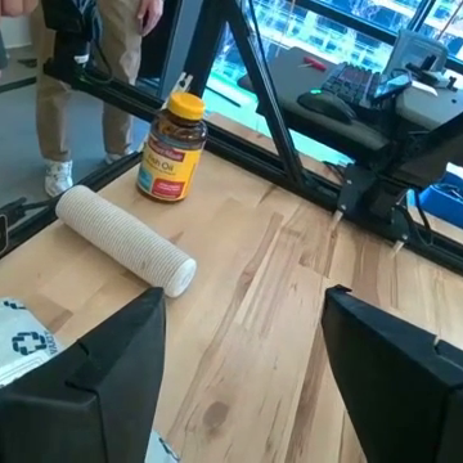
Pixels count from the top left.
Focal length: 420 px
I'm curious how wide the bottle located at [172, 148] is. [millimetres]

About 68 mm.

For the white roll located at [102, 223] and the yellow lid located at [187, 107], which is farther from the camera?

The yellow lid.

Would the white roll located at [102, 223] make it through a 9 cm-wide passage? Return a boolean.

True

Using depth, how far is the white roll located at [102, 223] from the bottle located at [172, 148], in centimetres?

About 14.1 cm.

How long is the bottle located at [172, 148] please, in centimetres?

About 14.1 cm.

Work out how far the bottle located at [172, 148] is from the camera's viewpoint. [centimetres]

About 51.6 cm.

